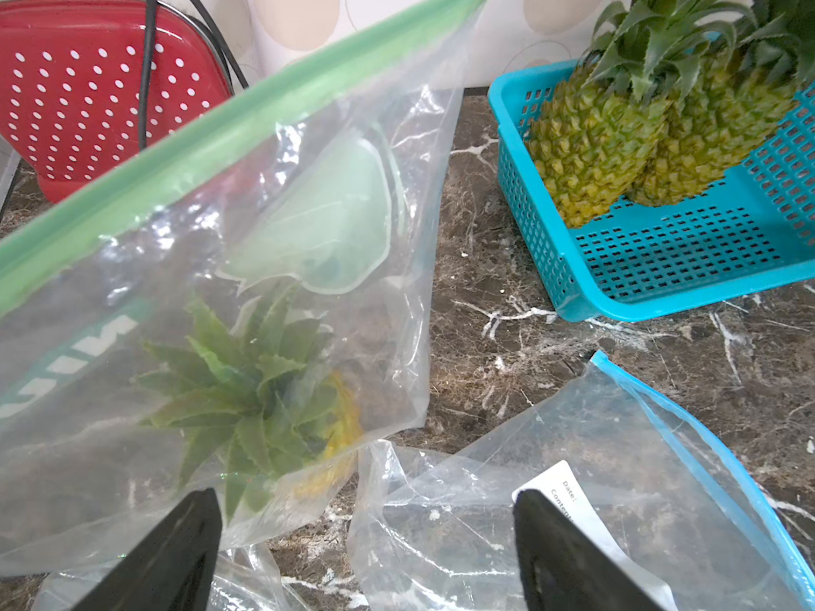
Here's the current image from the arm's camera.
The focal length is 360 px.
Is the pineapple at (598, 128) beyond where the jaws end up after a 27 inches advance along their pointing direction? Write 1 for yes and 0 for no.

0

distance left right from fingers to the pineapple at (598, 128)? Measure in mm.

203 right

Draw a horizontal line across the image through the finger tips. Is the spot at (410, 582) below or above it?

below

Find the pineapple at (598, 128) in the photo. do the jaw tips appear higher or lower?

lower

